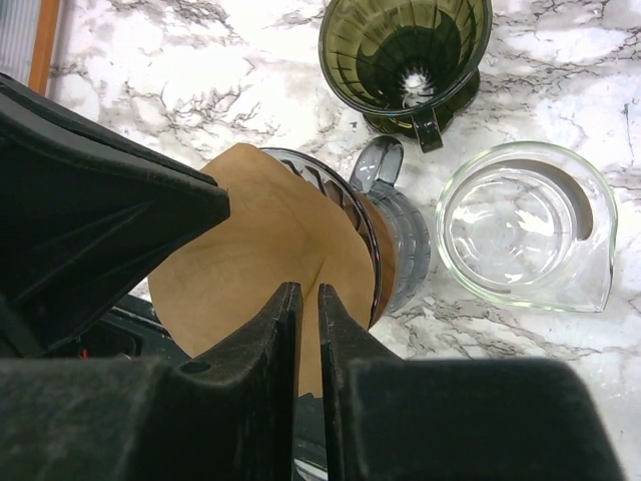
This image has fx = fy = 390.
Find any dripper and give the pixel. It may not be in the frame, in which case answer "N/A". 521,225
Is the surface at 603,402 less than 0.12 meters away from where the picture was taken? Return a boolean. false
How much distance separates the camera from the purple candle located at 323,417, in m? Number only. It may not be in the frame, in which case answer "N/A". N/A
